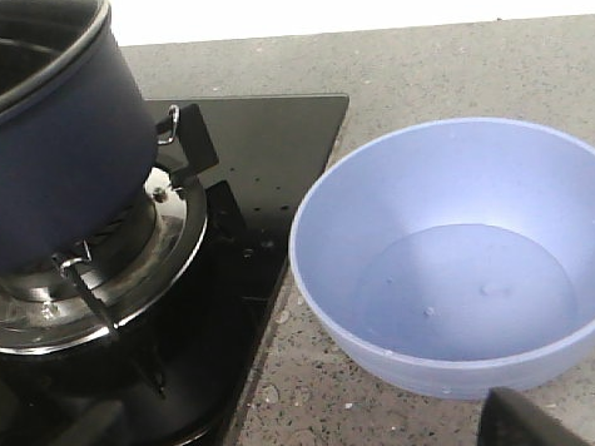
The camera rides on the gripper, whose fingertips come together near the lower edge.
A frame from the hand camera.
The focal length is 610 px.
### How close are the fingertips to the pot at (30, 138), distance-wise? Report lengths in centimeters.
22.0 centimetres

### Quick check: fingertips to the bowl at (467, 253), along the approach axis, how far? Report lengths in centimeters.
21.1 centimetres

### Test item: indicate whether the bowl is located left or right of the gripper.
right

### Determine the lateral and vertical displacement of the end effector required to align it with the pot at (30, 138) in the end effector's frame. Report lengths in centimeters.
12.1 centimetres left; 3.0 centimetres up

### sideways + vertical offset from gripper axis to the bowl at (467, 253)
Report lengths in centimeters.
8.9 centimetres right; 3.5 centimetres down

